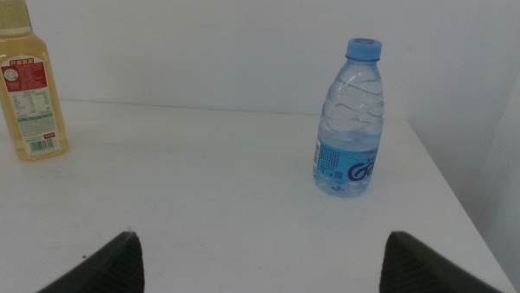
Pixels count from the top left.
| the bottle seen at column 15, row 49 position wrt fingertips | 25 cm left, 3 cm up, 33 cm forward. |
